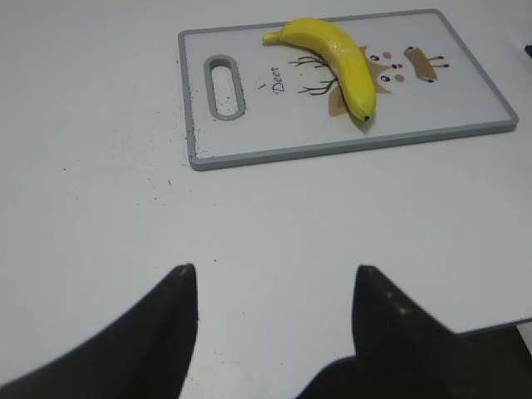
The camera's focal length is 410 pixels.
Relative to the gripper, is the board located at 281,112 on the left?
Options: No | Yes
No
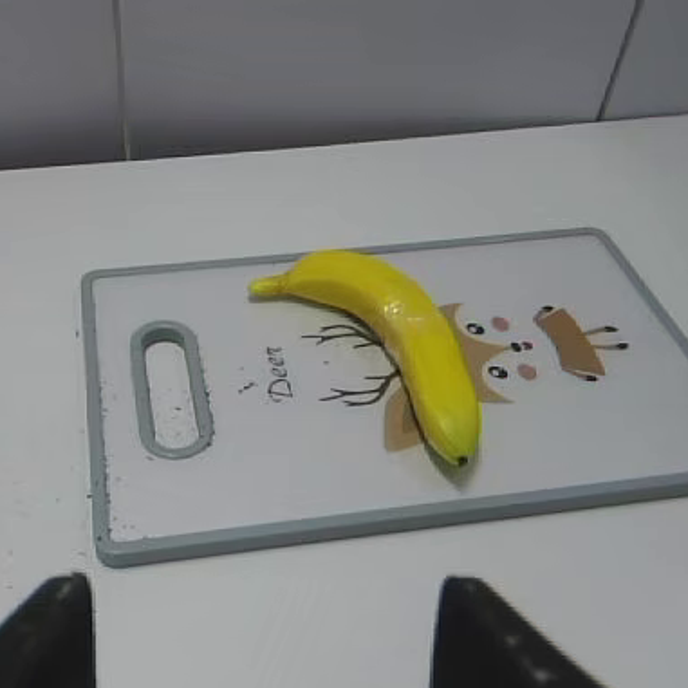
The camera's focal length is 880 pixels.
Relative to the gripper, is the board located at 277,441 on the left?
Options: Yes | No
No
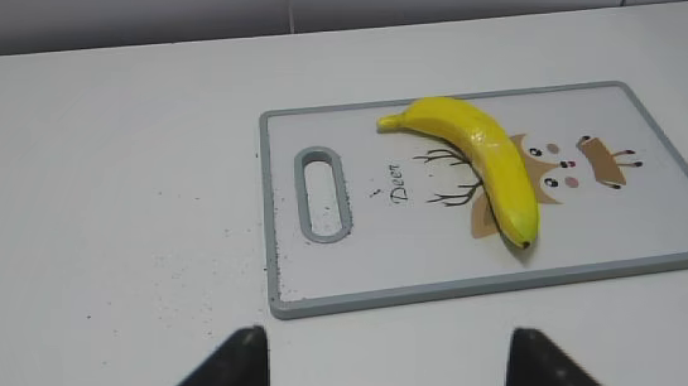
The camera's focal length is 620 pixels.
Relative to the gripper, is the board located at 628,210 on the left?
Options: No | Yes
No
